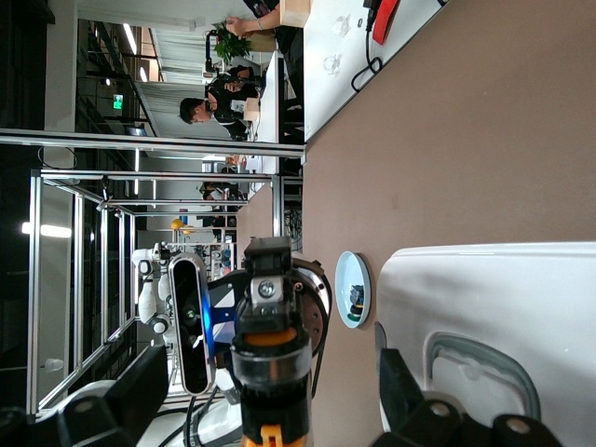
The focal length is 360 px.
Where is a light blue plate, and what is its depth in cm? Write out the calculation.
Location: (350, 270)
Endpoints: (353, 253), (353, 327)
Span in the image = 327 - 253 = 74 px
Physical span ≈ 17.1 cm
Depth = focal length * physical span / span in the image = 360 * 17.1 / 74 = 83.2 cm
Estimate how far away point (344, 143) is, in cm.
97.7
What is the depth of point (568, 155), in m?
0.363
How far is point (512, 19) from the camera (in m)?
0.431
